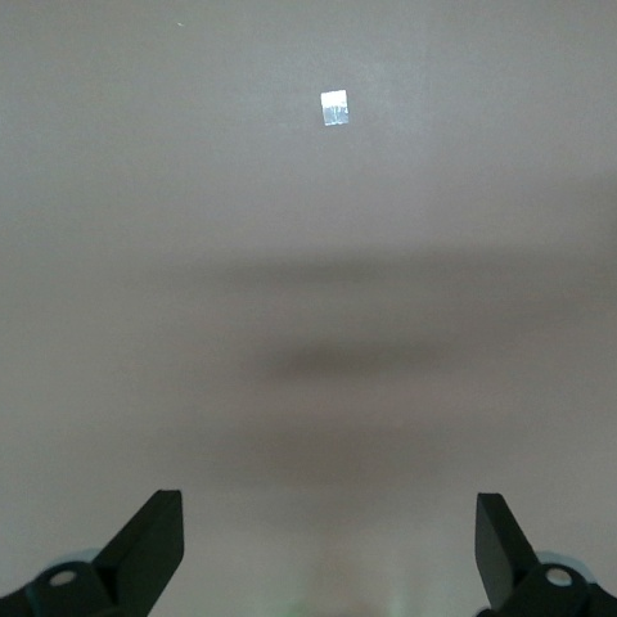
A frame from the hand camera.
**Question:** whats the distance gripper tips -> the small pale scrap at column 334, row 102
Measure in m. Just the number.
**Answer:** 0.410

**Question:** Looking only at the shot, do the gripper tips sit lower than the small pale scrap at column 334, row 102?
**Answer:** yes

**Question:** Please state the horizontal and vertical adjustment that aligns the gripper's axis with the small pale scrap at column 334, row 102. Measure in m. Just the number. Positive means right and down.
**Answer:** [-0.017, -0.237]

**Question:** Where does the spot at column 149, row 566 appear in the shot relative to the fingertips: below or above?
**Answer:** below

